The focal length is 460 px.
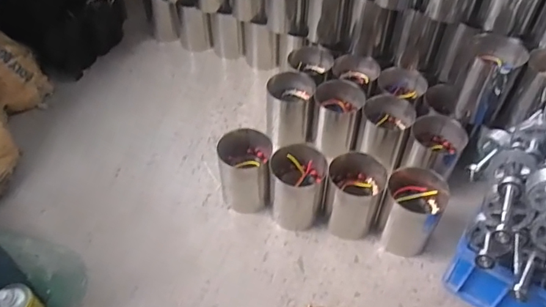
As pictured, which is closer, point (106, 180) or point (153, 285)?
point (153, 285)

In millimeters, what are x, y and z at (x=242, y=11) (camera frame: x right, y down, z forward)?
(-89, -408, 1310)

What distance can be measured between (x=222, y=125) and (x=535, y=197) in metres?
0.779

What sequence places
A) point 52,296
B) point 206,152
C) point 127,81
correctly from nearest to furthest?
1. point 52,296
2. point 206,152
3. point 127,81

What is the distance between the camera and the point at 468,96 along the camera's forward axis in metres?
1.017

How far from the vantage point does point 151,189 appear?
42.59 inches

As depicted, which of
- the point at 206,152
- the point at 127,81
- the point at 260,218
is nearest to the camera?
the point at 260,218

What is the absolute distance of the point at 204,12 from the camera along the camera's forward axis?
1.361m

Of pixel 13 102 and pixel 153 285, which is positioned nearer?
pixel 153 285

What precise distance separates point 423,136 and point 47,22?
106.5 cm

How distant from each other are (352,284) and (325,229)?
0.455 ft

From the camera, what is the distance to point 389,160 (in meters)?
1.095

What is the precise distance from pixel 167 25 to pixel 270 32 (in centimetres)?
36.5

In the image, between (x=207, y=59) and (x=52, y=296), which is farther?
(x=207, y=59)

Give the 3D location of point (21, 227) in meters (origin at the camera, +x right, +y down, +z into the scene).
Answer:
(-0.551, 0.162, 0.996)

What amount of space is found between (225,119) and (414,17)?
0.544m

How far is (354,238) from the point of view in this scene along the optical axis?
1.001 meters

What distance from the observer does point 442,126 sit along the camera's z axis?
3.488 feet

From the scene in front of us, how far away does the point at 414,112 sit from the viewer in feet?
3.508

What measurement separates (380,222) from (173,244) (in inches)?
17.67

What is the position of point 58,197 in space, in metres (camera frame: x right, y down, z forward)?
(-0.491, 0.100, 1.041)

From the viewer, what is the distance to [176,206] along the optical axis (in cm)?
104.8

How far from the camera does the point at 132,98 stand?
129.1 cm
